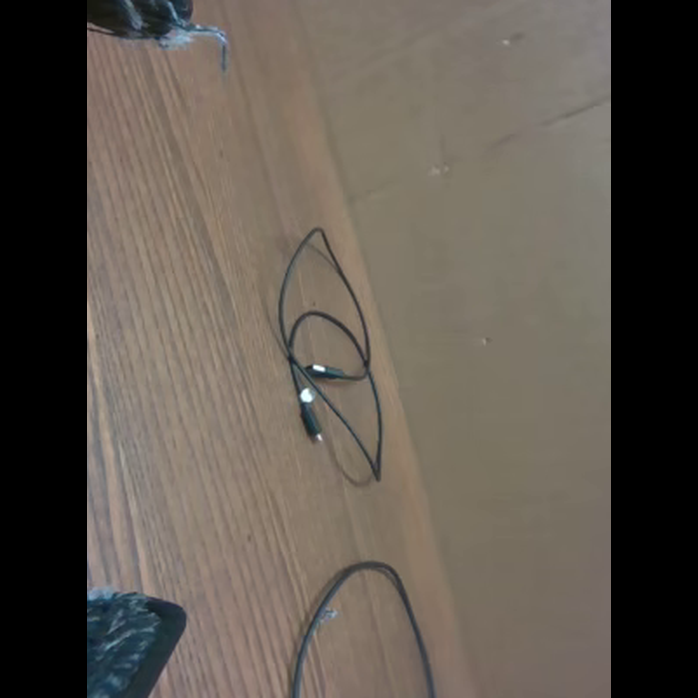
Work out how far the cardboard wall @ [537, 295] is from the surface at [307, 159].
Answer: approximately 0.275 m
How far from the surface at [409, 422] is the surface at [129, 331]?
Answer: approximately 0.374 m
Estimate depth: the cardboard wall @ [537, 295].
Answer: approximately 0.565 m
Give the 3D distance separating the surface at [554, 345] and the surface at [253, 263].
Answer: approximately 0.309 m
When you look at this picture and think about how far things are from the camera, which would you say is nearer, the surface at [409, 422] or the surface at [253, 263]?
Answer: the surface at [253, 263]
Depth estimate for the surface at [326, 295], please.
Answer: approximately 0.545 m
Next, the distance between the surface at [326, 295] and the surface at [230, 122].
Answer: approximately 0.176 m
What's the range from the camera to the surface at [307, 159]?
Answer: approximately 0.583 m
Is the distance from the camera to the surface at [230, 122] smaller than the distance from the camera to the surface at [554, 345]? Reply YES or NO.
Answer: YES
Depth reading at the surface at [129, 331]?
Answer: approximately 0.326 m
